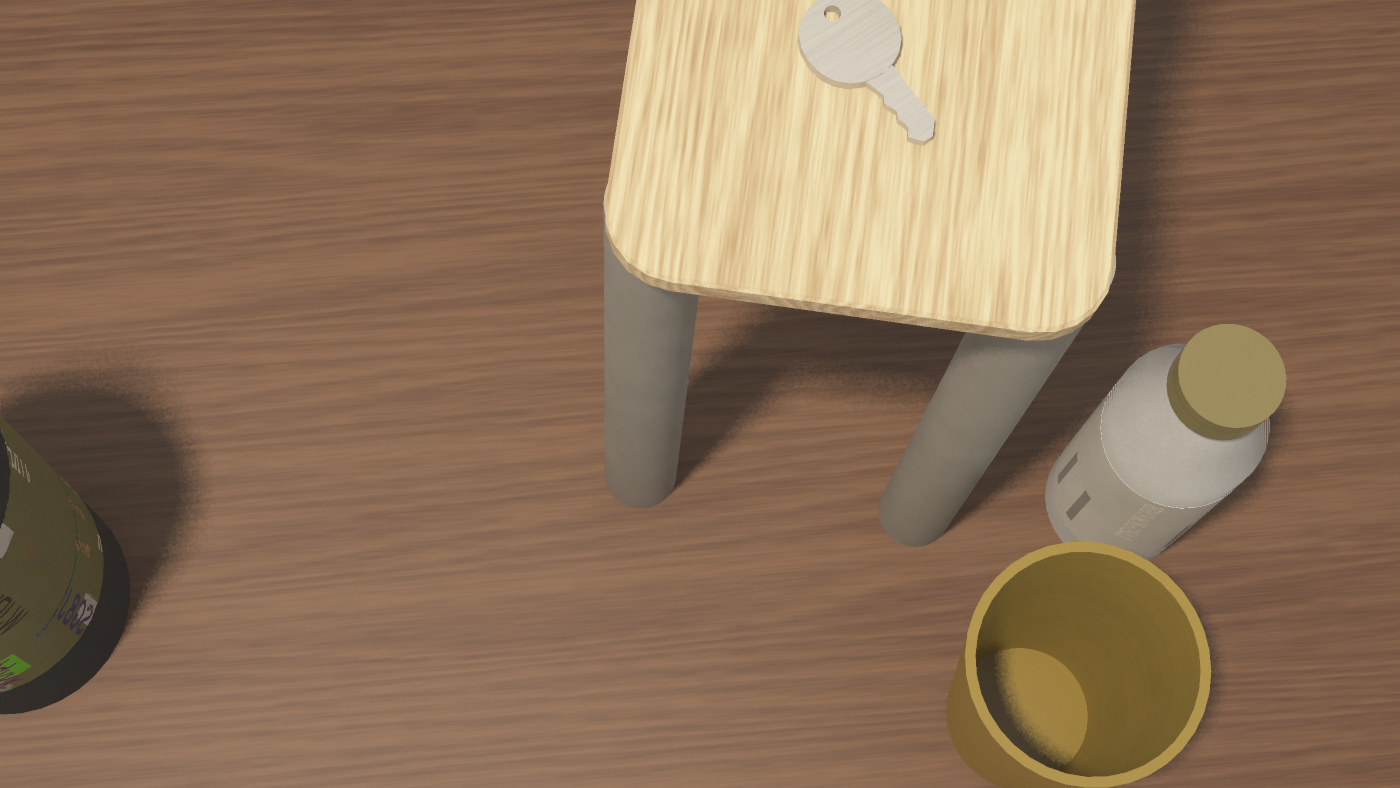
camera-to-bottle at (1168, 441) distance: 0.618 meters.
foreground pick, the cup at (1078, 671) vs pixel (676, 369): Pixel (676, 369).
distance camera to the key at (863, 57): 0.500 meters.
